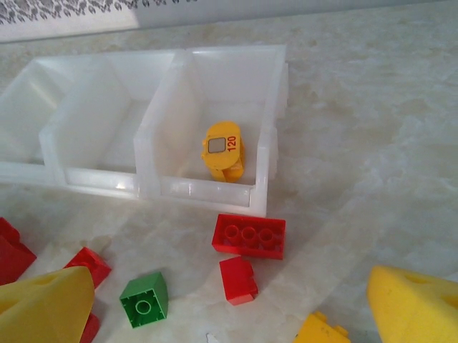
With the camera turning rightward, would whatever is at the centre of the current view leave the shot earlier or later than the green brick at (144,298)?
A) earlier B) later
B)
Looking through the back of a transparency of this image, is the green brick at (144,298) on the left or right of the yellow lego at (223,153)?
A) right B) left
A)
